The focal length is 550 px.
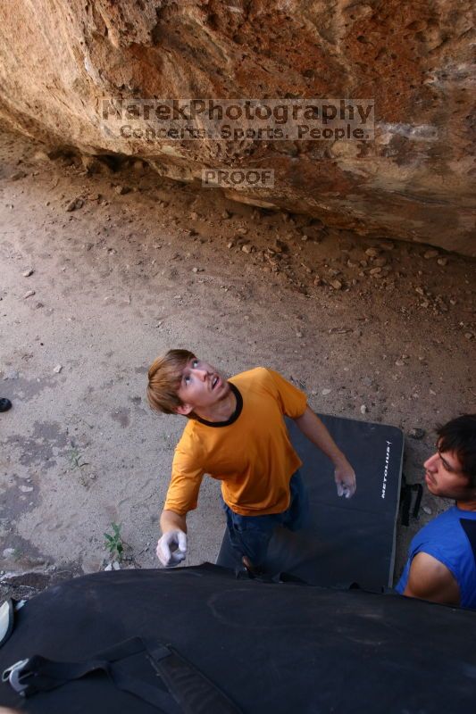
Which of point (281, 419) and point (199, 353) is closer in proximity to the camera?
point (281, 419)

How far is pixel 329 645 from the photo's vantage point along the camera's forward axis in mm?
1157

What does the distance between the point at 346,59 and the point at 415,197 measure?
3.28ft

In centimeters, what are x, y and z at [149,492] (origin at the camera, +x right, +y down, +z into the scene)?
(-49, 75, 304)

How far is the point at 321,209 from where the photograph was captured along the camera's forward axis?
3895 mm

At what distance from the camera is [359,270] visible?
13.5ft

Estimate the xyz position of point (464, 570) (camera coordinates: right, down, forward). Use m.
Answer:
(0.61, 0.58, 1.50)

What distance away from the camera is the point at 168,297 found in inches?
163

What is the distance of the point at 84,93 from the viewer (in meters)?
3.22

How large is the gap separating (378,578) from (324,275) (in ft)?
7.48

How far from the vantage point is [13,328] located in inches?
159

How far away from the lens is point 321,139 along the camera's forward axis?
9.20ft

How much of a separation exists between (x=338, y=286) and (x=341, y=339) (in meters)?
0.49

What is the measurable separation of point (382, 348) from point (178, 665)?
284 cm

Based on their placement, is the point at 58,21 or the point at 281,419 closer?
the point at 281,419

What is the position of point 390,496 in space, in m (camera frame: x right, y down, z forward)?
(0.79, 0.73, 2.87)

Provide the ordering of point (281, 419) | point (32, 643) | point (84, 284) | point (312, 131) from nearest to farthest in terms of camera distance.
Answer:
1. point (32, 643)
2. point (281, 419)
3. point (312, 131)
4. point (84, 284)

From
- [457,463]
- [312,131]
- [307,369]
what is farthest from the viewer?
[307,369]

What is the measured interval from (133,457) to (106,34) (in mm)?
2178

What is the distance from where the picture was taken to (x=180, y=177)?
13.5 feet

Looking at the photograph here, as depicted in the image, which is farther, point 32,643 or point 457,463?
point 457,463

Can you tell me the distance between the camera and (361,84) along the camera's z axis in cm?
235

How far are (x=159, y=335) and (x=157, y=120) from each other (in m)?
1.45
